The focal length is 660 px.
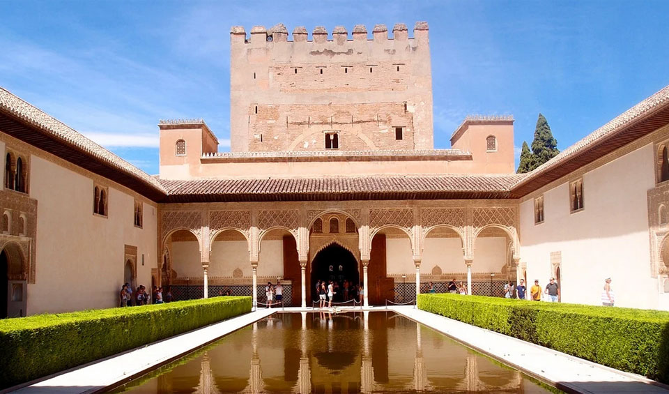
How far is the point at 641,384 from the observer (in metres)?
6.94

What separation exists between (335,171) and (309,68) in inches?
292

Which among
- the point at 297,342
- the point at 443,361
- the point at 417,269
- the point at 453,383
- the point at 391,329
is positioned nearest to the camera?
the point at 453,383

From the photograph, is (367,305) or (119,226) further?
(367,305)

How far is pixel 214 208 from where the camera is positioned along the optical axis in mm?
22547

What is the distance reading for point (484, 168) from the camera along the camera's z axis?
25.7 m

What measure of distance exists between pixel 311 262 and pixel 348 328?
33.0 feet

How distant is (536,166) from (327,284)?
16726mm

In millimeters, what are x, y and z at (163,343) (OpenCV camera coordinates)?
(-3058, 2616, 11781)

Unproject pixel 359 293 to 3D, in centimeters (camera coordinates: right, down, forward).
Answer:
(94, 357, 2428)

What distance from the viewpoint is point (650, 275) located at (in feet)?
42.1

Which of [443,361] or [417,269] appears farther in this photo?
[417,269]

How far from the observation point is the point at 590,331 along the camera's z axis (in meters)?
8.66

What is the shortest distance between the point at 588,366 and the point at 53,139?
10.6m

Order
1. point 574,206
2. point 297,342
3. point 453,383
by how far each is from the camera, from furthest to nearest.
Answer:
point 574,206, point 297,342, point 453,383

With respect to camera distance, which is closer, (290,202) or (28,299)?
(28,299)

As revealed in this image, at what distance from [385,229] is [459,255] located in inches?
122

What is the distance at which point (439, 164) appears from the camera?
25.7 meters

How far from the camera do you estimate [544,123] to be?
37406 millimetres

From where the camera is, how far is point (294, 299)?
24562mm

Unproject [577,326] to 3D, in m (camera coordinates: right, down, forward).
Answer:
(3.36, 1.79, 9.12)

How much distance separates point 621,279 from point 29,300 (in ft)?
40.1

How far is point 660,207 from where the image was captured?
1228cm
